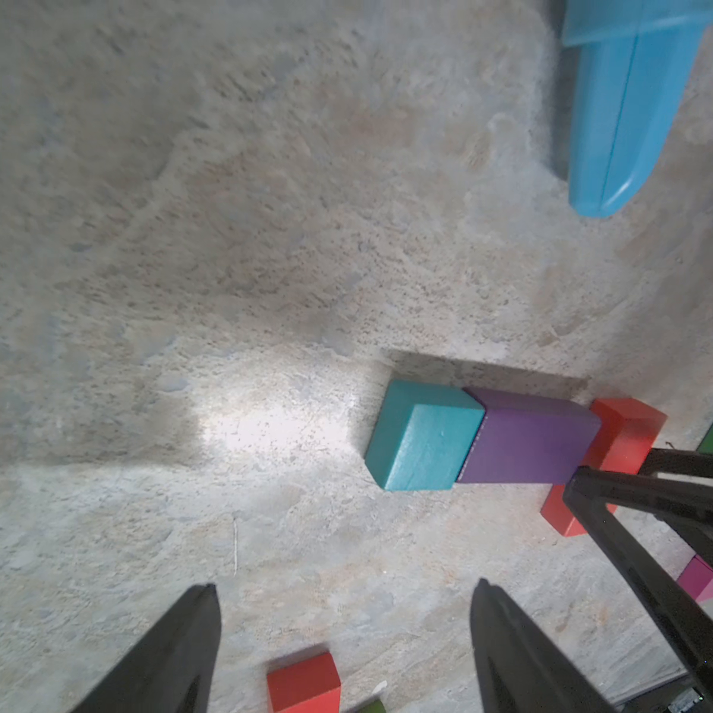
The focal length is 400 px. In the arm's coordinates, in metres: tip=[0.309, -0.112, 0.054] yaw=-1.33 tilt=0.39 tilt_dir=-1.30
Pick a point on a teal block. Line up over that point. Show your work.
Teal block: at (417, 441)
Where the gripper would land: (300, 482)
Offset right in the picture ≈ 0.031 m
Offset up in the picture ≈ 0.017 m
Picture right, in the arm's axes = (cos(yaw), sin(yaw)) = (cos(-1.33), sin(-1.33)) = (0.238, -0.971)
Picture up, in the arm's axes = (-sin(yaw), cos(yaw)) = (0.971, 0.238)
Move = offset right · picture right + offset up · picture up = 0.031 · (0.238, -0.971) + 0.017 · (0.971, 0.238) = (0.024, -0.026) m
Goal = tip + move = (0.309, -0.112) + (0.024, -0.026) = (0.333, -0.138) m
Length of the move = √(0.024² + (-0.026)²) = 0.035 m
Lined up already (within 0.02 m)? 0.035 ≥ 0.02, so no
